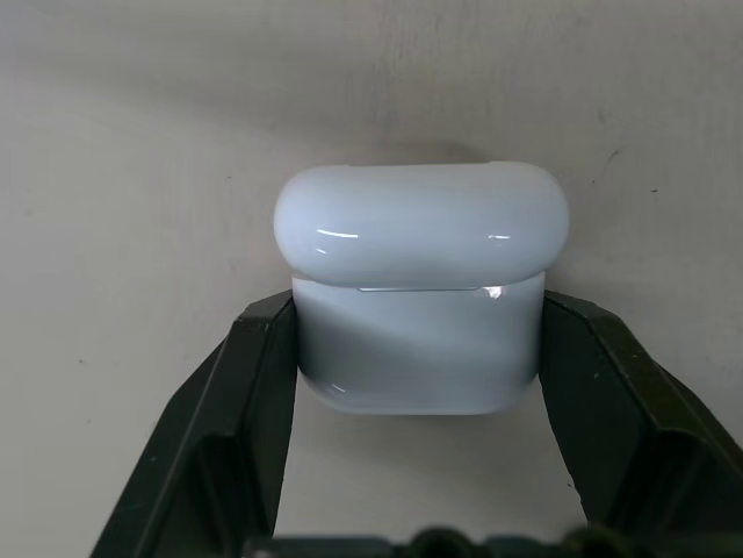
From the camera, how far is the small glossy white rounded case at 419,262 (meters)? The small glossy white rounded case at 419,262 sits about 0.078 m away.
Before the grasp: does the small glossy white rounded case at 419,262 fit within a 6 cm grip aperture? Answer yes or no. Yes.
